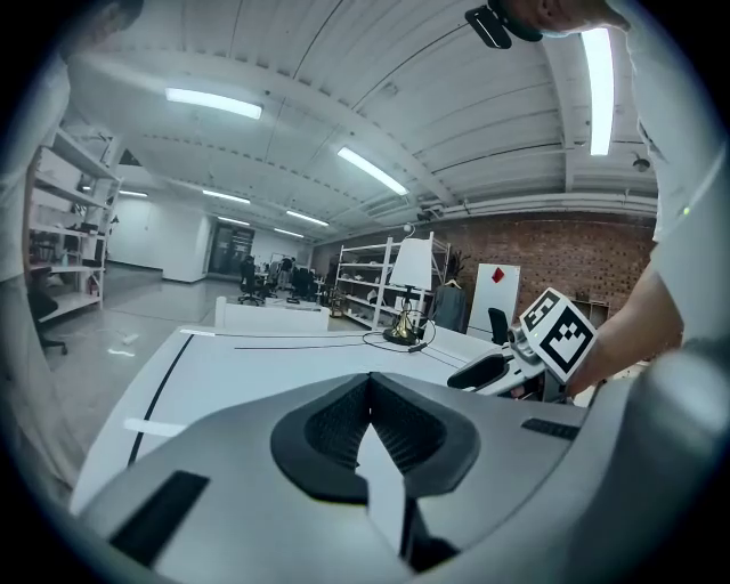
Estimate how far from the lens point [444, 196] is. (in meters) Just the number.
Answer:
2.677
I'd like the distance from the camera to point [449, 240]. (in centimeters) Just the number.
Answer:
302.3
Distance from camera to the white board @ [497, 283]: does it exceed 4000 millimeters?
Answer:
no
